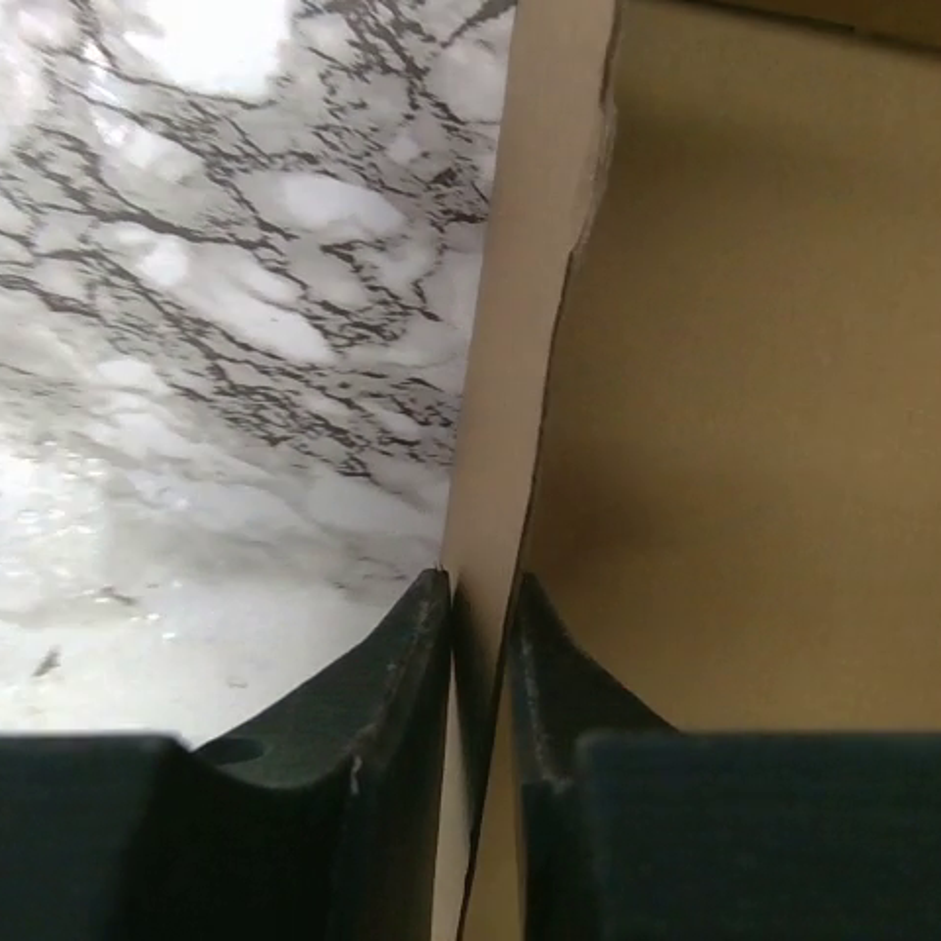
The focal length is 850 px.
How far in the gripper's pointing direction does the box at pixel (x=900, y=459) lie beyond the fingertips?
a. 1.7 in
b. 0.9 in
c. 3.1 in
a. 1.7 in

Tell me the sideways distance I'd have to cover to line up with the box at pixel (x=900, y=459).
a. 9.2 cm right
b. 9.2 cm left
a. 9.2 cm right

